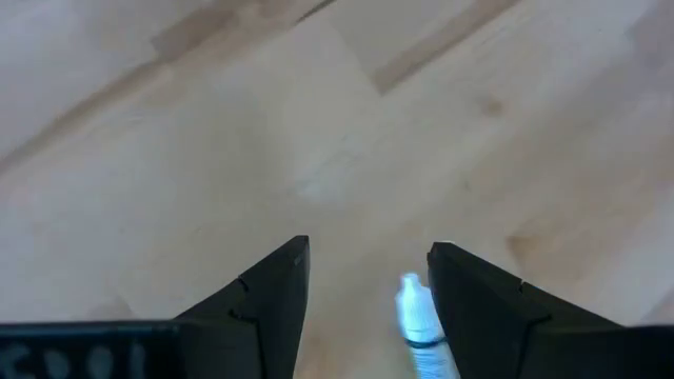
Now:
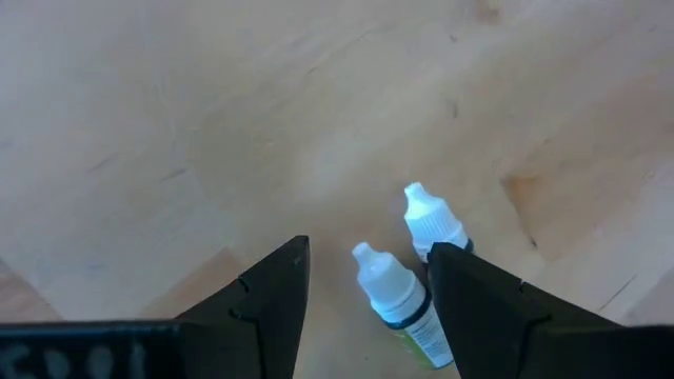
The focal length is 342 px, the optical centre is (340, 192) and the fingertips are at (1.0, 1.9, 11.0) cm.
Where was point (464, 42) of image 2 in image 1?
[475, 132]
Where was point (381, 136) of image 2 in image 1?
[407, 209]
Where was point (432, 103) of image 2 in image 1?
[447, 182]
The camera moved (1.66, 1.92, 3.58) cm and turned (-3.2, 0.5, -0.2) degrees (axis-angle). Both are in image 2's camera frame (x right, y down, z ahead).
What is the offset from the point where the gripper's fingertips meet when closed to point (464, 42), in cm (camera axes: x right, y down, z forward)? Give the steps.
Match in image 1: (475, 132)
Lens distortion: small
With the camera's turn undone = (475, 132) rotated by (3.2, -0.5, 0.2) degrees = (473, 113)
Disparity in y = 113 - 42 = 71 px
Pixels from centre = 113 - 192 = -79 px
Depth = (focal length * move down - pixels from centre * move ahead) / disparity = (342 * 1.92 - (-79) * 3.58) / 71 = (656.64 - (-282.82)) / 71 = 939.46 / 71 = 13.2 cm
Right of the camera = (x - centre x) * depth / focal length = (464 - 340) * 13.2 / 342 = 4.8 cm
Down from the camera = (y - centre y) * depth / focal length = (42 - 192) * 13.2 / 342 = -5.8 cm
Offset = (right, down, depth) - fingertips = (4.8, -5.8, 13.2) - (1.0, 1.9, 11.0) = (3.8, -7.7, 2.2) cm
Would the fingertips close on that exact spot? no
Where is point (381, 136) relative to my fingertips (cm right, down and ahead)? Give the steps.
Match in image 1: (407, 209)
Lens distortion: small
With the camera's turn undone = (407, 209) rotated by (3.2, -0.5, 0.2) degrees = (404, 190)
Disparity in y = 190 - 136 = 54 px
Pixels from centre = 190 - 192 = -2 px
Depth = (focal length * move down - pixels from centre * move ahead) / disparity = (342 * 1.92 - (-2) * 3.58) / 54 = (656.64 - (-7.16)) / 54 = 663.8 / 54 = 12.3 cm
Right of the camera = (x - centre x) * depth / focal length = (381 - 340) * 12.3 / 342 = 1.5 cm
Down from the camera = (y - centre y) * depth / focal length = (136 - 192) * 12.3 / 342 = -2.0 cm
Offset = (right, down, depth) - fingertips = (1.5, -2.0, 12.3) - (1.0, 1.9, 11.0) = (0.5, -3.9, 1.3) cm
Would the fingertips close on that exact spot? no
